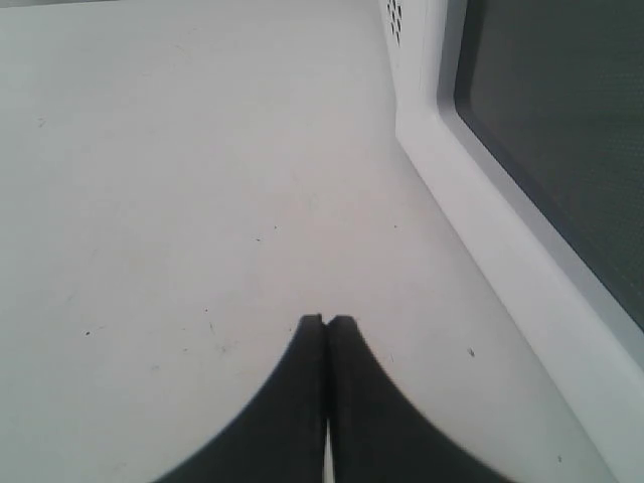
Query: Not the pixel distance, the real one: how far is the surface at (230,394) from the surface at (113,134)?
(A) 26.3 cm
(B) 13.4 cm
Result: (A)
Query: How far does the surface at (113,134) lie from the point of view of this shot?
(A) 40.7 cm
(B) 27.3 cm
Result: (A)
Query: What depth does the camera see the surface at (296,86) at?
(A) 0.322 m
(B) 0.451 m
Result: (B)
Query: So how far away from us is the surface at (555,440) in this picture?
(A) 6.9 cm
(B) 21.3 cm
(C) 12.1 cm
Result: (B)
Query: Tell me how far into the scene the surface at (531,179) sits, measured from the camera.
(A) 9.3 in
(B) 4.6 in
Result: (A)
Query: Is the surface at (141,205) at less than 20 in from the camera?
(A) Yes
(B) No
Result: (A)
